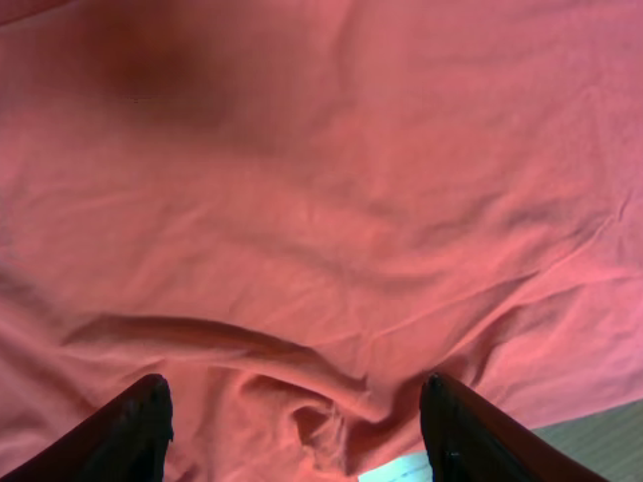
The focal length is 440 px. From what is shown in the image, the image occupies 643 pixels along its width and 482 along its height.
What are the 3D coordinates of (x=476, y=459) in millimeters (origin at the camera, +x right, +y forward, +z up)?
(25, 72, -36)

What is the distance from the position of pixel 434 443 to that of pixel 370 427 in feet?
0.630

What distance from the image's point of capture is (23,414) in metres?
0.224

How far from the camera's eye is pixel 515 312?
28.4 centimetres

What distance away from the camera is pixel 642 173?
0.293 m

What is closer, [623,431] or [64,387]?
[64,387]

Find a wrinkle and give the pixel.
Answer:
(265, 368)

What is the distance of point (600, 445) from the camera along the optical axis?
1.011 ft

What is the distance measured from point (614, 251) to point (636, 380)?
0.092m

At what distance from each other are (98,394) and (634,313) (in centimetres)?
33.8

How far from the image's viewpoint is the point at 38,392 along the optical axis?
0.737ft

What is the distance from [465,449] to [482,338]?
22.0cm

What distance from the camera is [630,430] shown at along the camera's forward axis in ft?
1.024

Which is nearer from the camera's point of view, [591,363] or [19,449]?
[19,449]

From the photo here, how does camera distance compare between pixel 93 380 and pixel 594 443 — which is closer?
pixel 93 380

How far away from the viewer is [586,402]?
29.9cm

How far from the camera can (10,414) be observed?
0.224 m

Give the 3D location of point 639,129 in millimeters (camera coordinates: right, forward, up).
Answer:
(201, 285, 71)
